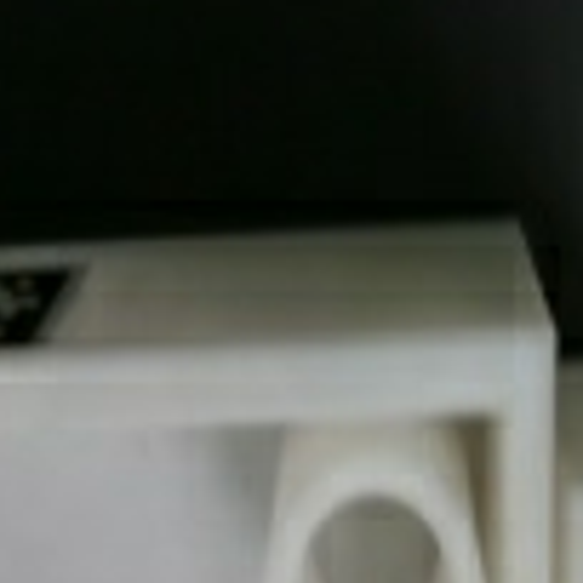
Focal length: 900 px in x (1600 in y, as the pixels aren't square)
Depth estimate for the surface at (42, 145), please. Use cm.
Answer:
Looks like 15.3 cm.
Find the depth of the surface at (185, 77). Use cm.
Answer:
I'd say 14.9 cm.
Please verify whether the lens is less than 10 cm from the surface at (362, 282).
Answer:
Nope
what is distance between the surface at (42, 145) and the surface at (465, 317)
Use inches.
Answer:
The distance is about 2.8 in.
